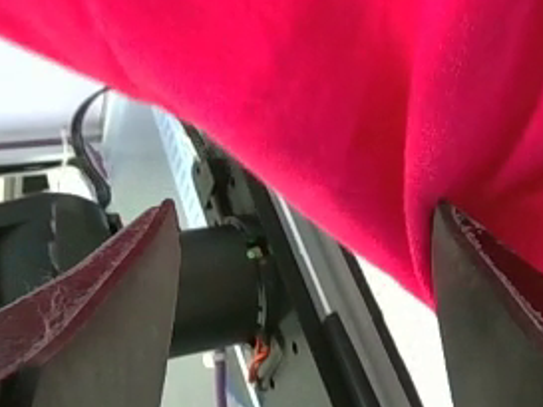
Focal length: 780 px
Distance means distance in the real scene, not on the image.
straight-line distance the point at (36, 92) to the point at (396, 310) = 48.1 cm
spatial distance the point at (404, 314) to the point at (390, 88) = 17.2 cm
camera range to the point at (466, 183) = 14.3 cm
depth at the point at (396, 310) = 31.7 cm
